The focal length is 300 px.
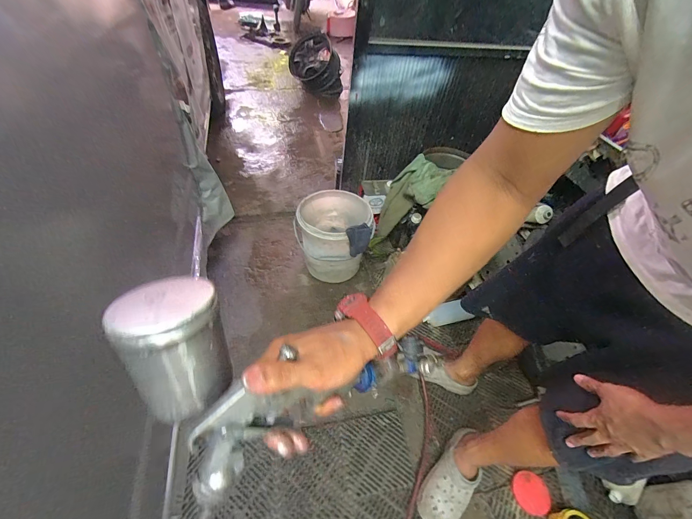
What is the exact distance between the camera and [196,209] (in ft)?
3.941

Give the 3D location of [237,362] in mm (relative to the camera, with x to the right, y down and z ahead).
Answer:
(-376, 357, 1053)

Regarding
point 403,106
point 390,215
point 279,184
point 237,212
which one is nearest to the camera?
point 403,106

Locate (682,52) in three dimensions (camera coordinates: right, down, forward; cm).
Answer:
(20.4, -12.6, 18.4)

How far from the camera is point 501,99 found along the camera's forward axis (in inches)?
47.96

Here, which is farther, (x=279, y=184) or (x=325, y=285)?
(x=279, y=184)

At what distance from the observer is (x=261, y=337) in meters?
1.127

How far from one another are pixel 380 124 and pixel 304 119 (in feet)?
3.377

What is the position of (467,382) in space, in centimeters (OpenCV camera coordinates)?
(40.1, 40.6, 100.2)

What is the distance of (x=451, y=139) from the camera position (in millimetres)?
1338

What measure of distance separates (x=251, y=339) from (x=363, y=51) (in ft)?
3.544

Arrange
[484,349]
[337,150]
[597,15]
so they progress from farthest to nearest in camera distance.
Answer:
[337,150] > [484,349] > [597,15]

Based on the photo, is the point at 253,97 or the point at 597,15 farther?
the point at 253,97

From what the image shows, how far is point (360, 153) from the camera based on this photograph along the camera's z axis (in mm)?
1317

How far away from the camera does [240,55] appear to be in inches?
90.49

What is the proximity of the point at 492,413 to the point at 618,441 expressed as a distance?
0.585 metres

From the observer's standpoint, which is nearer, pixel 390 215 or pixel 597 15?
pixel 597 15

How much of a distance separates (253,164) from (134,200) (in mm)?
614

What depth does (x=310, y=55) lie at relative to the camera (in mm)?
2131

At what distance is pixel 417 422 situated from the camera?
976 mm

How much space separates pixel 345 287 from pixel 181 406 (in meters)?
1.096

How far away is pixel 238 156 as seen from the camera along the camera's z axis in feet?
5.734

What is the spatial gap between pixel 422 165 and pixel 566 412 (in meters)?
0.940
